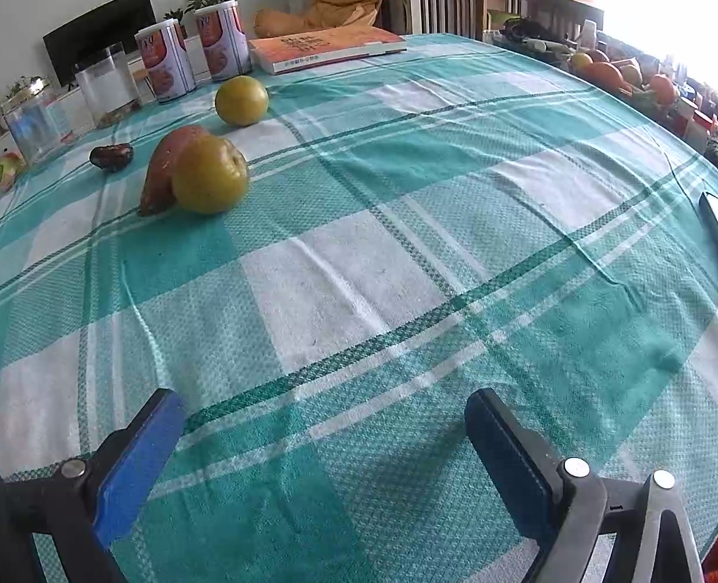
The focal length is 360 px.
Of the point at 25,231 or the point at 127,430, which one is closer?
the point at 127,430

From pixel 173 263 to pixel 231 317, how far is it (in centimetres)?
6.0

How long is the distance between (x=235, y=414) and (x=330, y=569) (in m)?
0.067

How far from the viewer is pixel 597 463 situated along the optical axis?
10.1 cm

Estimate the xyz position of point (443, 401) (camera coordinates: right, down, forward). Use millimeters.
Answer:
(31, 40, 124)

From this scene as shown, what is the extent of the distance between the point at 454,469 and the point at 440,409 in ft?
0.076

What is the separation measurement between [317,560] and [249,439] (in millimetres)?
50

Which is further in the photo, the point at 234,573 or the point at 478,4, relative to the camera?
the point at 478,4

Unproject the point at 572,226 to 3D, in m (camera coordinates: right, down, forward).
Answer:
(0.127, -0.038, 0.182)

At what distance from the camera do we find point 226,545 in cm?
9.1

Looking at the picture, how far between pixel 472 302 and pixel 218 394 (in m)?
0.113

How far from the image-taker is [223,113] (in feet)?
0.913

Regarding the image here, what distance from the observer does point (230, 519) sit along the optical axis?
9.7 cm

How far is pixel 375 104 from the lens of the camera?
300 mm

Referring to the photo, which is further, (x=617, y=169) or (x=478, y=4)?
(x=478, y=4)

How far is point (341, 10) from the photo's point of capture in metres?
1.574

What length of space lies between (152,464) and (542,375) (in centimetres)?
14.1

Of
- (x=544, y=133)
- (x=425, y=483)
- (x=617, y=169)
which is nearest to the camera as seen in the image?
(x=425, y=483)

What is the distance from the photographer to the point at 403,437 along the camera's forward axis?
0.381 ft

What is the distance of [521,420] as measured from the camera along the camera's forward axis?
0.382 feet

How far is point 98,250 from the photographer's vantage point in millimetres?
195

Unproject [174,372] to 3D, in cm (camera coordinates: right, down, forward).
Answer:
(-7.8, 3.5, 13.6)

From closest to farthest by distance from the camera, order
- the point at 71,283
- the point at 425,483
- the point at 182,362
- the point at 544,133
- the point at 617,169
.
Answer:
the point at 425,483
the point at 182,362
the point at 71,283
the point at 617,169
the point at 544,133
